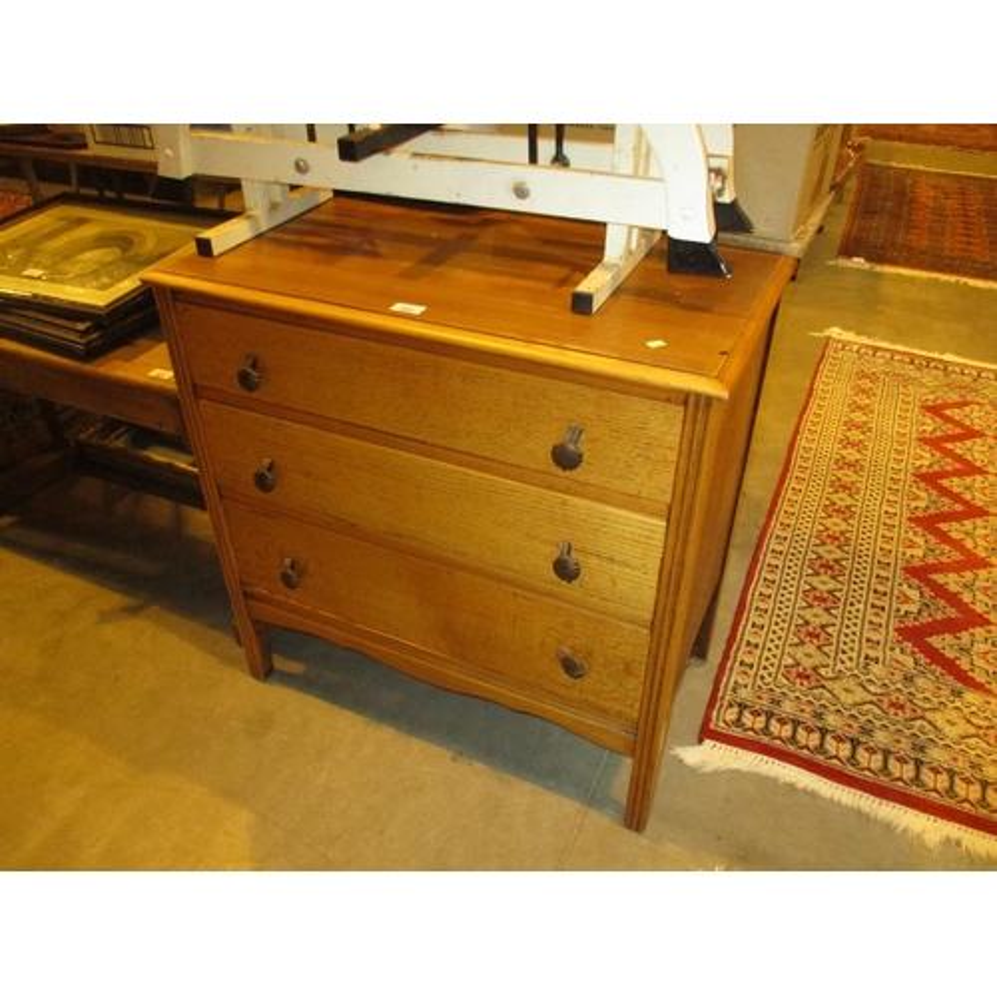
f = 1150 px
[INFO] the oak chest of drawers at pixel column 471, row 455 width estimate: 80 centimetres.
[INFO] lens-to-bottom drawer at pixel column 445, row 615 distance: 160 centimetres.
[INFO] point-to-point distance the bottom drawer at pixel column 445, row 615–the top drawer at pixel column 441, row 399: 35 centimetres.
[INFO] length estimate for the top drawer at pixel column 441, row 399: 61 centimetres.
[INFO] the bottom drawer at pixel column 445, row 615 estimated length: 61 centimetres.
